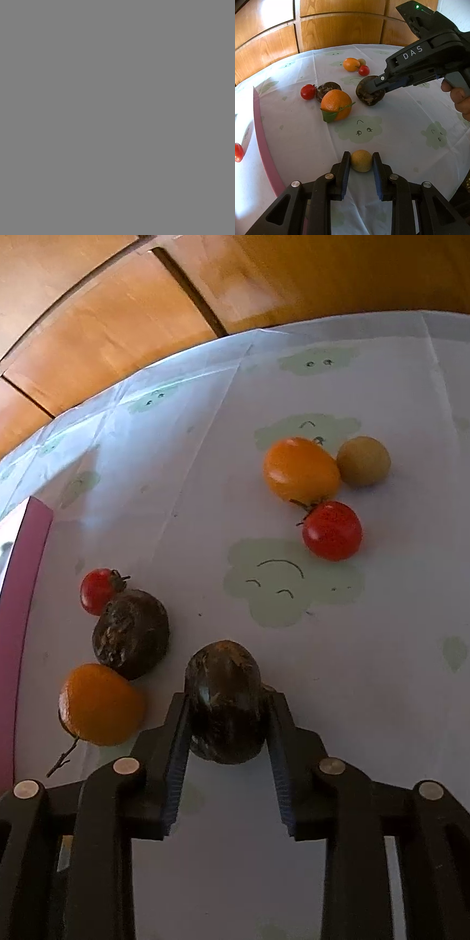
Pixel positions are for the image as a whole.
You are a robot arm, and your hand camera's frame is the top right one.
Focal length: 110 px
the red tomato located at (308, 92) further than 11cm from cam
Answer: yes
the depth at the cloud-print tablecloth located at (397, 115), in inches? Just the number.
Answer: 6.6
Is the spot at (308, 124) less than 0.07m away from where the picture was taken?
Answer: no
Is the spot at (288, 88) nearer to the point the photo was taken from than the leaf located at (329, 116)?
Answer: no
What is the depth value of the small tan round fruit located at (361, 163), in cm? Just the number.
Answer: 10.1
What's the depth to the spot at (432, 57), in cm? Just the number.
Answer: 6.3
